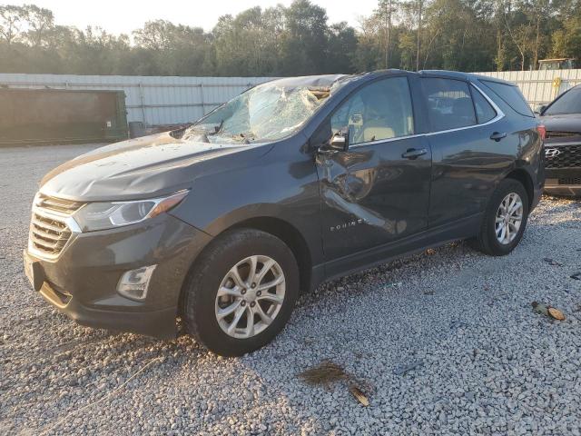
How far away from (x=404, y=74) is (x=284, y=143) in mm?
1423

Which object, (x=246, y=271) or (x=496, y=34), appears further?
(x=496, y=34)

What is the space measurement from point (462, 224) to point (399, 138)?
117 cm

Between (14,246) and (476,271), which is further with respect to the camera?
(14,246)

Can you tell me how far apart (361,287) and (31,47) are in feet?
194

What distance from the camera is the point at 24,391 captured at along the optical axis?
265cm

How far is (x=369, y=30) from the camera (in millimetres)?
59562

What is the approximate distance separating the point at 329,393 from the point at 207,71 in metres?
58.0

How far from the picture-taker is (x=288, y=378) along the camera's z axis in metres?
2.76

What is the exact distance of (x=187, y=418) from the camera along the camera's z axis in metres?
2.42

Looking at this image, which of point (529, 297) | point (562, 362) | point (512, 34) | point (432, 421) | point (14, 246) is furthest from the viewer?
point (512, 34)

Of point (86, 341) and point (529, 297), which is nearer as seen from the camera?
point (86, 341)

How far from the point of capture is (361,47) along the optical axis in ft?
192

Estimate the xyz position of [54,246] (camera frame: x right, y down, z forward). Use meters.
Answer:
(-1.36, 0.17, 2.69)

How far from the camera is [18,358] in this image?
2973 millimetres

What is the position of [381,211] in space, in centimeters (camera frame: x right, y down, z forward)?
(69, -5, 351)

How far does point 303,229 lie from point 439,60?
193ft

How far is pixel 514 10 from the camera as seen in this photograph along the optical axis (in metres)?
53.1

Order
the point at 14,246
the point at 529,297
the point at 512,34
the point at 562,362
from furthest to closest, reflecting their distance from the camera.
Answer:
1. the point at 512,34
2. the point at 14,246
3. the point at 529,297
4. the point at 562,362

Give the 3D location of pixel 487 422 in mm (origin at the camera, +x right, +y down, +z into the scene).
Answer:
(996, 1033, 2354)

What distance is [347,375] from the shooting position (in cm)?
277

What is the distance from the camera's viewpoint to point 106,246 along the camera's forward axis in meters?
2.53

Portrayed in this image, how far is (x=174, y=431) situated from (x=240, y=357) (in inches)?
27.8
